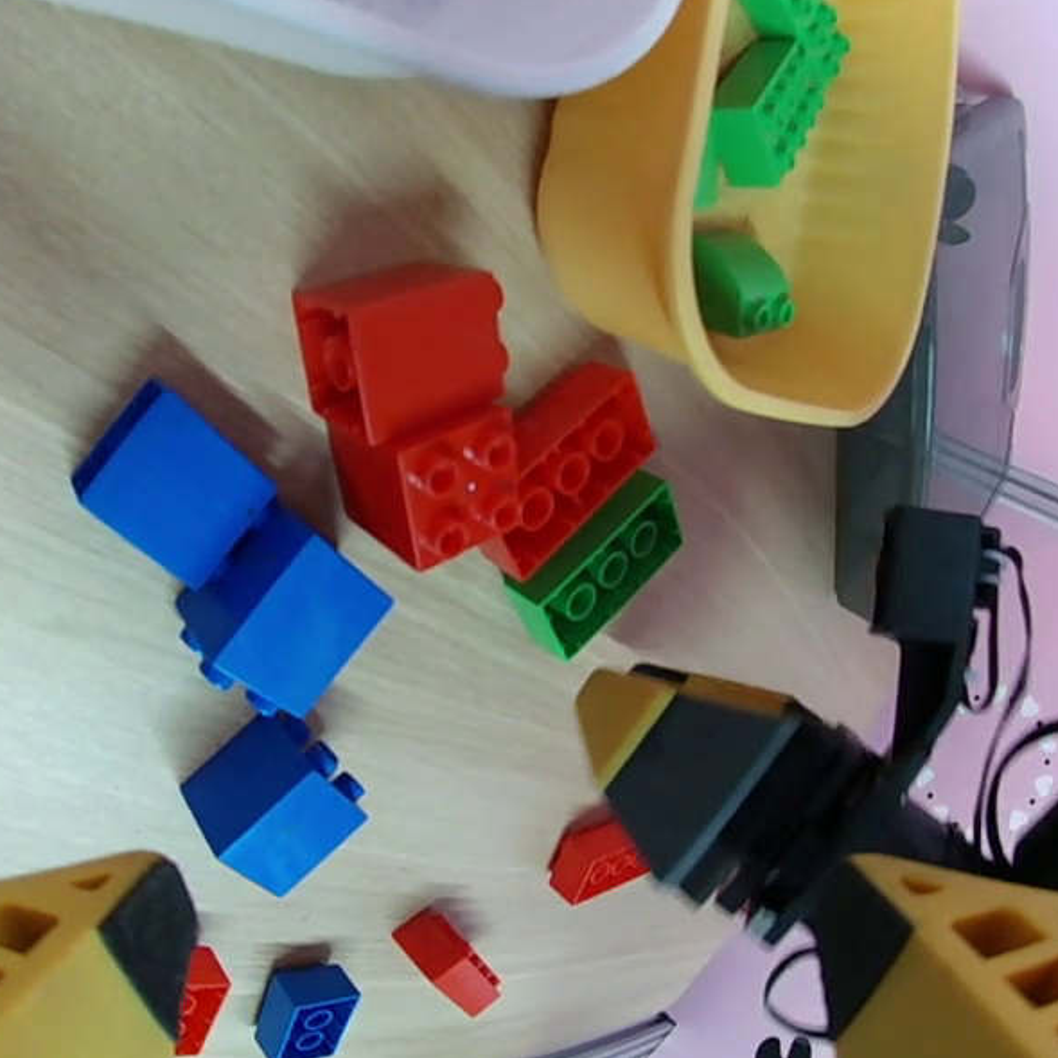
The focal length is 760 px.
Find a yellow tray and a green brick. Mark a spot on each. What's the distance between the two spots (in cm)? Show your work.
Yellow tray: pixel (618, 246), depth ~ 16.9 cm
Green brick: pixel (595, 566), depth ~ 24.9 cm
Offset across the image ~ 7.9 cm
Depth offset = 24.9 - 16.9 = 8.0 cm
Straight-line distance = sqrt(offset across the image**2 + depth offset**2) = sqrt(7.9**2 + 8.0**2) = 11.2 cm
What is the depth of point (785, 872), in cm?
18.4
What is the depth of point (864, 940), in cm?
7.5
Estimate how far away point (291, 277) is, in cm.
16.8
